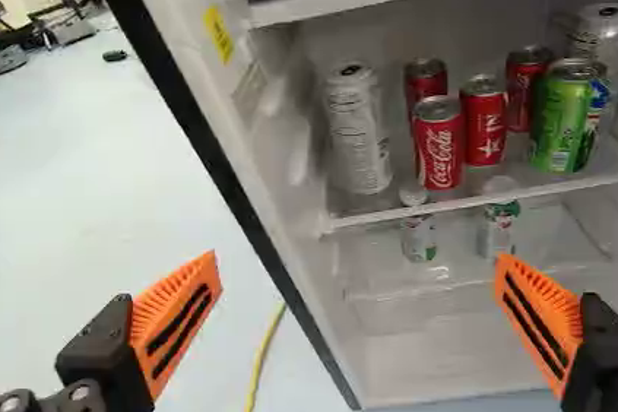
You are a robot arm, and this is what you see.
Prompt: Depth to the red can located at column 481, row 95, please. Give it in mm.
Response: approximately 390 mm

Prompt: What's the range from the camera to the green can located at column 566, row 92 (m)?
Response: approximately 0.348 m

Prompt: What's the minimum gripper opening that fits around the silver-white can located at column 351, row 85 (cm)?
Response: approximately 5.7 cm

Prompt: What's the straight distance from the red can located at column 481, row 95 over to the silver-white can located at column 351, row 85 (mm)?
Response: approximately 149 mm

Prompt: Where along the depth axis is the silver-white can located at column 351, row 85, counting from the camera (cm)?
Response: approximately 35.5 cm

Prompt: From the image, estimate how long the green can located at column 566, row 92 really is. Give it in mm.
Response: approximately 116 mm

